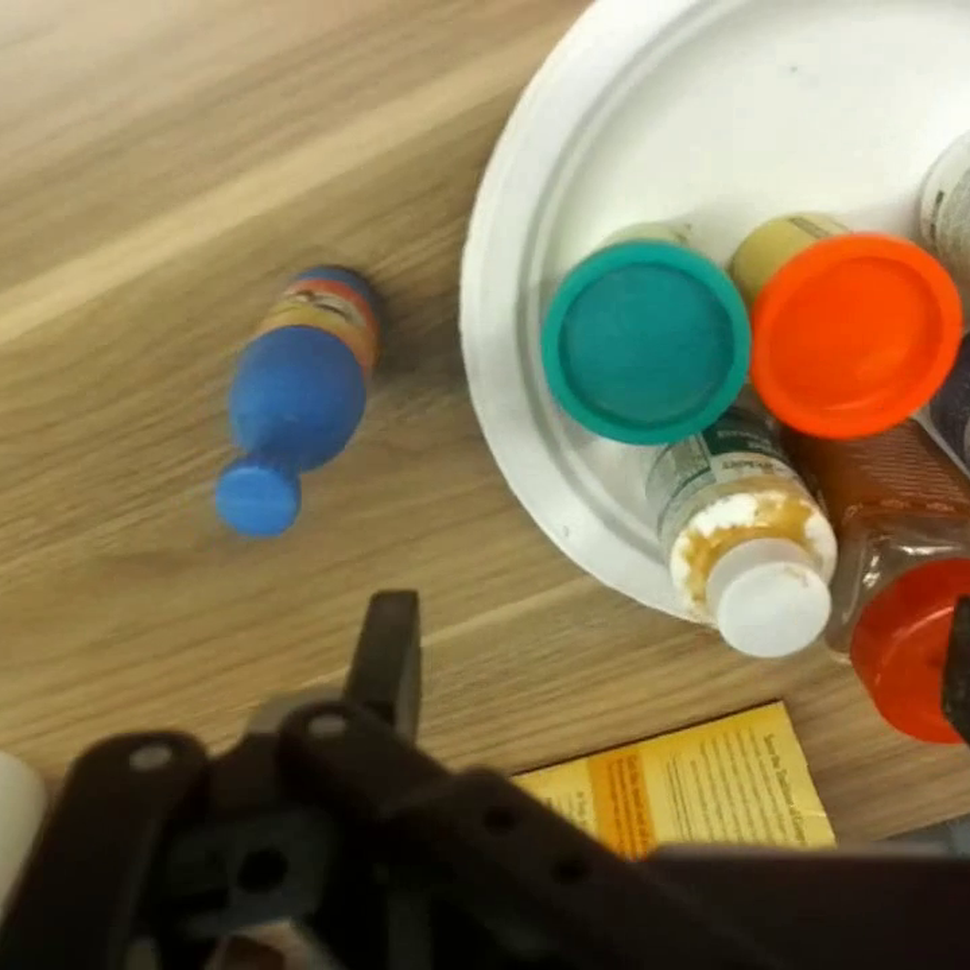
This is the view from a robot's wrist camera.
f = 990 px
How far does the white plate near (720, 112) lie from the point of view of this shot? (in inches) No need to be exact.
10 in
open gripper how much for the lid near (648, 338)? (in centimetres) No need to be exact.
5 cm
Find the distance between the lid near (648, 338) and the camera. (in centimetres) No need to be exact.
24 cm
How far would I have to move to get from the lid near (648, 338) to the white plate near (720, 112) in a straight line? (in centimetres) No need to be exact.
7 cm
